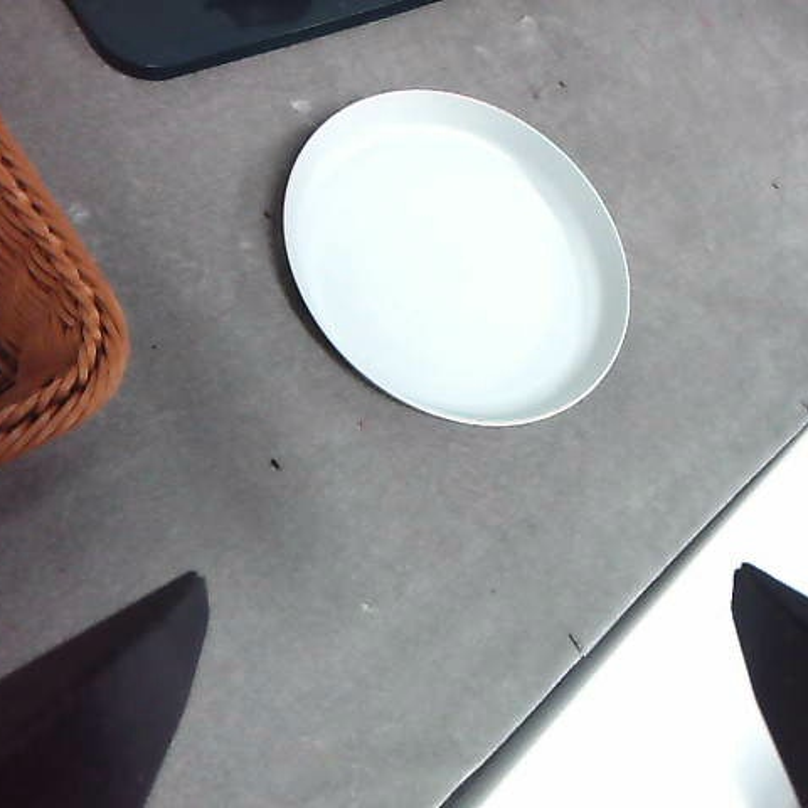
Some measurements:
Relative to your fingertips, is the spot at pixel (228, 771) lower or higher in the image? lower
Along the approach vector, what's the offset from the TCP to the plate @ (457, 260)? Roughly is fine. 12 in
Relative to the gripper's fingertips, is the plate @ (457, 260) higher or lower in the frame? higher
